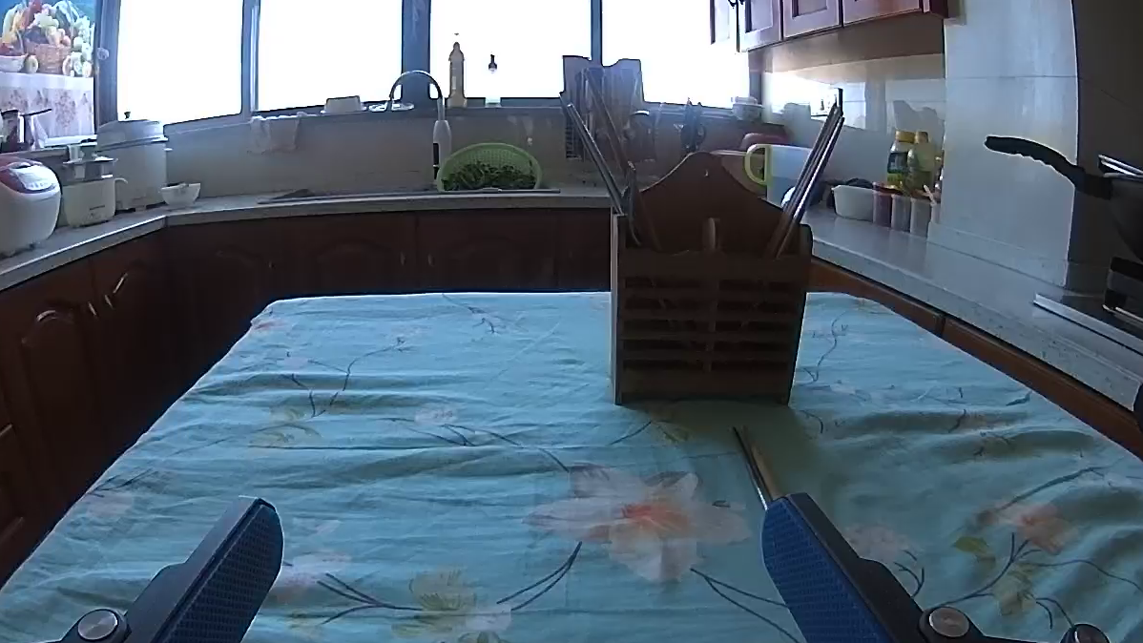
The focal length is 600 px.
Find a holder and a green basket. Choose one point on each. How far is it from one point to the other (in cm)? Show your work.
Holder: pixel (710, 303), depth ~ 43.1 cm
Green basket: pixel (490, 170), depth ~ 178.9 cm
Offset in the image plane ~ 52.8 cm
Depth offset = 178.9 - 43.1 = 135.8 cm
Total distance = sqrt(offset in the image plane**2 + depth offset**2) = sqrt(52.8**2 + 135.8**2) = 145.7 cm
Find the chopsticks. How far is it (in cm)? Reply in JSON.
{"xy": [755, 466], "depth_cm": 36.5}
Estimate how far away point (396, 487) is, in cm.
35.3
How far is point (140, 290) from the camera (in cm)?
128.2
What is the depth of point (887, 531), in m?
0.28
